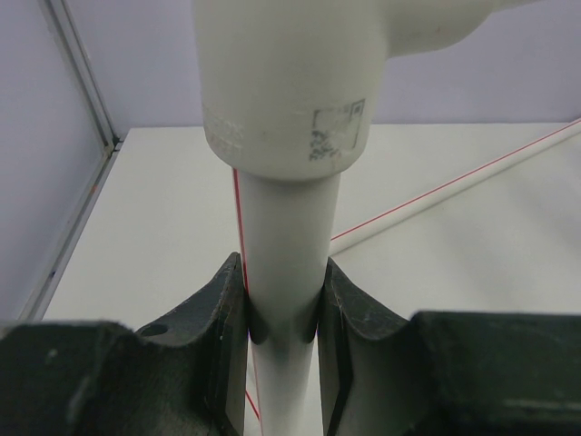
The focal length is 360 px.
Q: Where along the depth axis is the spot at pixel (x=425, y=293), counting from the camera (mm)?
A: Approximately 450 millimeters
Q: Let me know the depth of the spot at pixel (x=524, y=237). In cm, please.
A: Approximately 51.9 centimeters
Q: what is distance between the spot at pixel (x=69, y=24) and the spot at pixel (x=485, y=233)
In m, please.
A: Approximately 0.726 meters
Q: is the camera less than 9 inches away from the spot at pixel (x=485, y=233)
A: No
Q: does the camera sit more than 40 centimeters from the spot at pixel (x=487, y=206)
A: Yes
